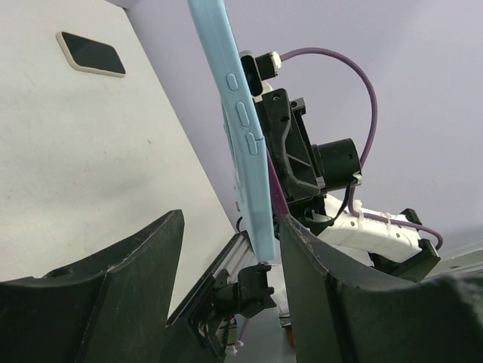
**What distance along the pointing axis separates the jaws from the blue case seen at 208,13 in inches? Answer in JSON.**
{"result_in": 1.2}

